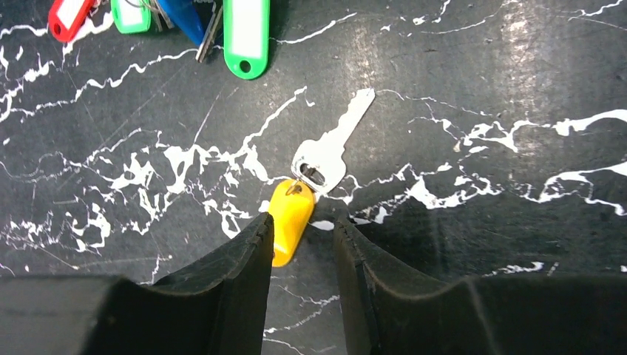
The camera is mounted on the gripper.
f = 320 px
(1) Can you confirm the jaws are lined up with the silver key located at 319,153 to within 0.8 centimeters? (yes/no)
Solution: No.
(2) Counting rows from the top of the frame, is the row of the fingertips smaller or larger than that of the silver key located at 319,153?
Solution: The row number is larger for the fingertips.
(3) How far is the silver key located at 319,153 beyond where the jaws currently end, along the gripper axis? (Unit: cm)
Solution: Still 2.6 centimeters.
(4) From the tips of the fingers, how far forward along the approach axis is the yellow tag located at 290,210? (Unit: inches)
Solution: Looks like 0.2 inches.
